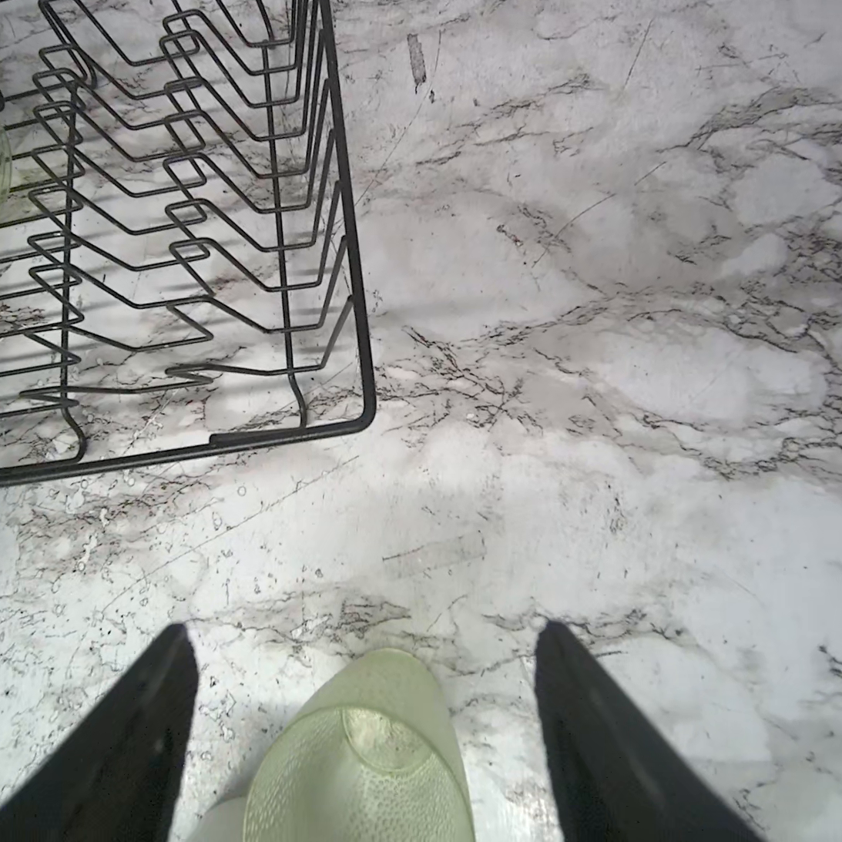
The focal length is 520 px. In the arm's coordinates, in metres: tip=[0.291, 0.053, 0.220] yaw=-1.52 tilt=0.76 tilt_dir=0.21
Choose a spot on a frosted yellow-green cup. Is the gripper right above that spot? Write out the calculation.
Frosted yellow-green cup: pixel (364, 750)
Spot straight below the gripper: (412, 563)
Error right in the picture ≈ -0.012 m
Error up in the picture ≈ -0.048 m
Picture right, in the arm's axes = (cos(yaw), sin(yaw)) = (cos(-1.52), sin(-1.52)) = (0.051, -0.999)
Picture up, in the arm's axes = (-sin(yaw), cos(yaw)) = (0.999, 0.051)
Move = error right * picture right + error up * picture up = -0.012 * (0.051, -0.999) + (-0.048) * (0.999, 0.051) = (-0.049, 0.010) m
New position = tip + move = (0.291, 0.053) + (-0.049, 0.010) = (0.242, 0.063) m
Distance to move = sqrt((-0.049)^2 + 0.010^2) = 0.050 m
Lined up (within 0.02 m)? 0.050 >= 0.02, so no
